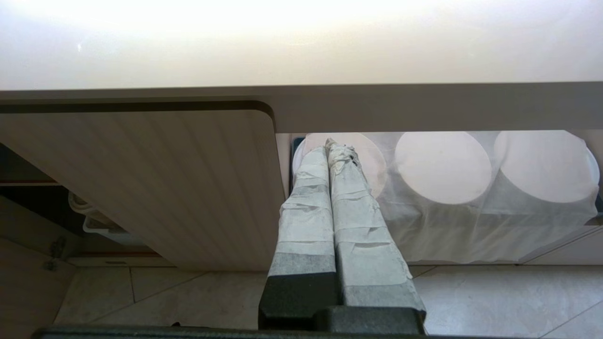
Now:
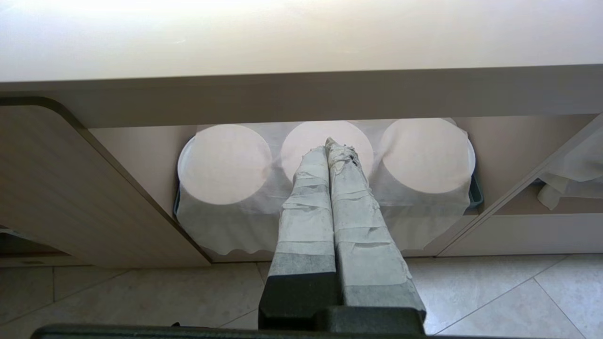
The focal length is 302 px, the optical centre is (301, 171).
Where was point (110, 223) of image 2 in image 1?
[227, 228]
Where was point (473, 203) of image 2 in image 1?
[598, 214]
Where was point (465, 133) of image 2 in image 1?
[583, 142]
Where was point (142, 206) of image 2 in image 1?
[275, 211]
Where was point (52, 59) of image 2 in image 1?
[282, 61]
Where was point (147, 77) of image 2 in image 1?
[396, 84]
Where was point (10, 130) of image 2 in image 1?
[208, 134]
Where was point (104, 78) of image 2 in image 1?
[350, 84]
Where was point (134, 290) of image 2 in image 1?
[214, 293]
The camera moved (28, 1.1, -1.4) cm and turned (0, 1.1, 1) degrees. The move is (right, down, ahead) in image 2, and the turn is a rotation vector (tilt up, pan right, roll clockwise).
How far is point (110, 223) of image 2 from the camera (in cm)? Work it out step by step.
Same point in image 1: (227, 228)
Lens distortion: small
Without the rotation = (227, 228) rotated by (0, -1.1, -1) degrees = (222, 230)
Parallax in x = 222 - 110 = 112 px
Pixels from centre = 222 - 301 = -79 px
Depth = (focal length · move right - pixels from centre · move ahead) / parallax = (302 · 28 - (-79) · (-1.4)) / 112 = (8456 - 110.6) / 112 = 8345.4 / 112 = 74.5 cm
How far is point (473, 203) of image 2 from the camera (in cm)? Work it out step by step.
Same point in image 1: (598, 214)
Lens distortion: too large to triangulate
Depth ≈ 73.7 cm
